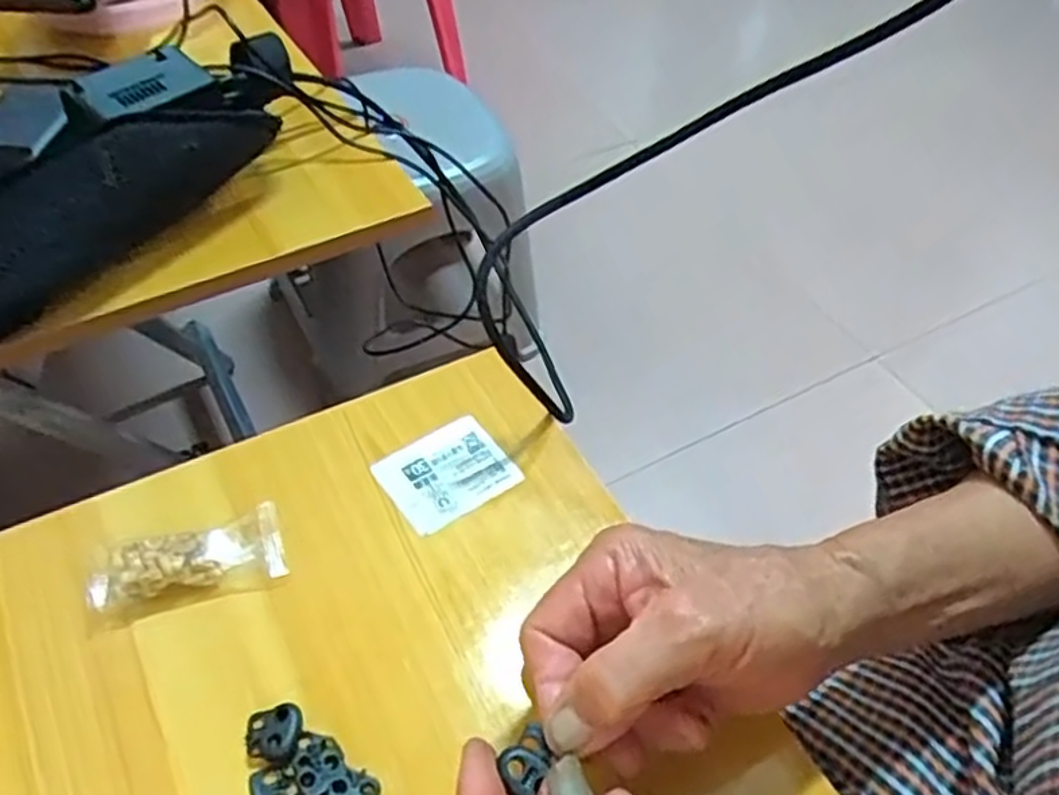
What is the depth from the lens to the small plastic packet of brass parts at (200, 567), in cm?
36.4
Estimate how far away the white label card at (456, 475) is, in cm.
41.7
